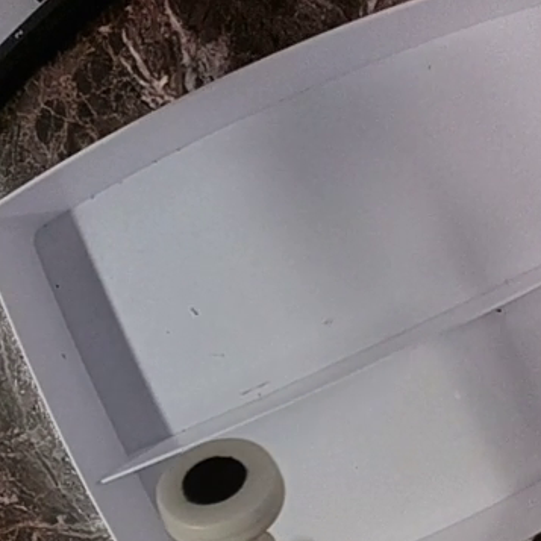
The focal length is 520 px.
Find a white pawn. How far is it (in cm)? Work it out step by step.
Location: (220, 494)
Endpoints: (164, 520), (275, 520)
Size in pixels = 275 - 164 = 111 px
Real size ≈ 1.6 cm
Distance = focal length · real size / size in pixels = 520 · 1.6 / 111 = 7.5 cm
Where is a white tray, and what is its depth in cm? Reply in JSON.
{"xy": [308, 262], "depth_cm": 18.6}
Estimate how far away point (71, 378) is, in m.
0.185
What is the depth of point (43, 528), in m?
0.207
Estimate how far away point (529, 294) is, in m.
0.178
